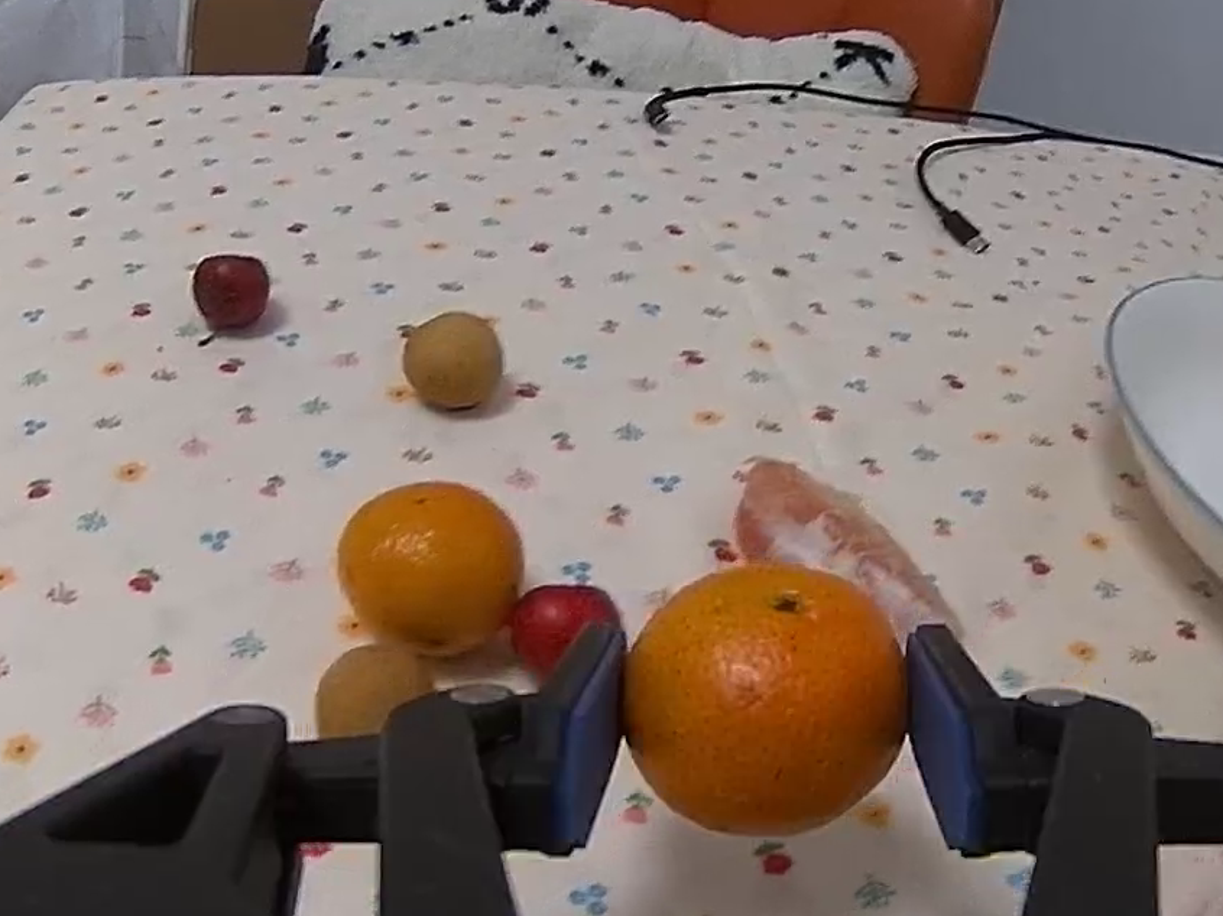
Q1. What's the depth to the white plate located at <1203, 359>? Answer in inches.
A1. 14.3 inches

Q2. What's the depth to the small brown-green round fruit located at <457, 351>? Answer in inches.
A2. 10.9 inches

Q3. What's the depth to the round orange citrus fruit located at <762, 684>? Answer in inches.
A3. 5.3 inches

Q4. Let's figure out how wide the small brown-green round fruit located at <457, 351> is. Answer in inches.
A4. 1.0 inches

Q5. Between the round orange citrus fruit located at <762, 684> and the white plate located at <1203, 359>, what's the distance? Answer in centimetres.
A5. 28.1 centimetres

